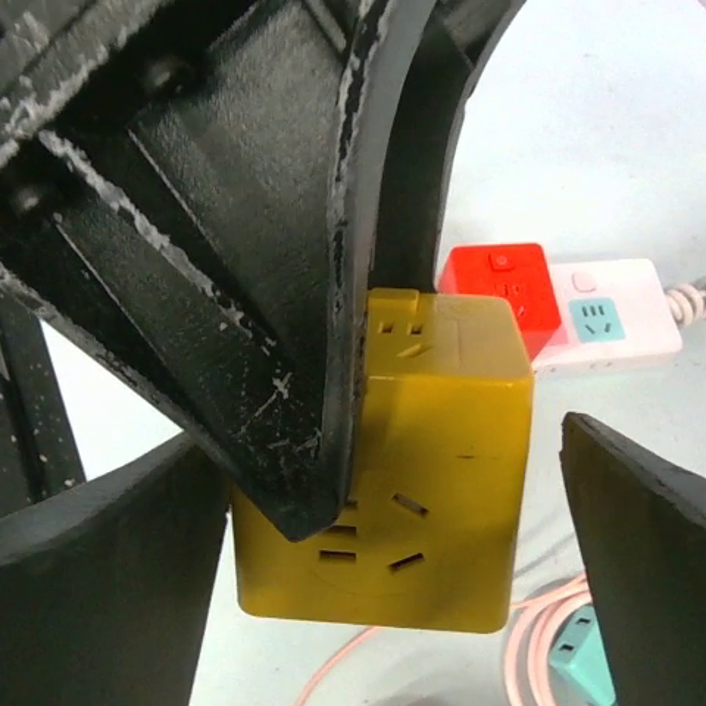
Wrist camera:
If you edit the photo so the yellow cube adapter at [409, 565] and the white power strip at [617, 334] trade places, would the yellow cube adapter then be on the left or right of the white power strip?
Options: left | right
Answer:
right
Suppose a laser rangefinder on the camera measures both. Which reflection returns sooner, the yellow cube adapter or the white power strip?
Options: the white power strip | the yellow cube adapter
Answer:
the yellow cube adapter
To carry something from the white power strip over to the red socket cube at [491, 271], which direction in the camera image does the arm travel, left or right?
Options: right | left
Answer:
left
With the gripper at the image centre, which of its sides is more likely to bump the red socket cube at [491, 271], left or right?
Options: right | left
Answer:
right
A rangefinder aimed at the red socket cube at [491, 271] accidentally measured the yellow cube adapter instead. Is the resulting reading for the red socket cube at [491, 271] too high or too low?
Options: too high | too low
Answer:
too low
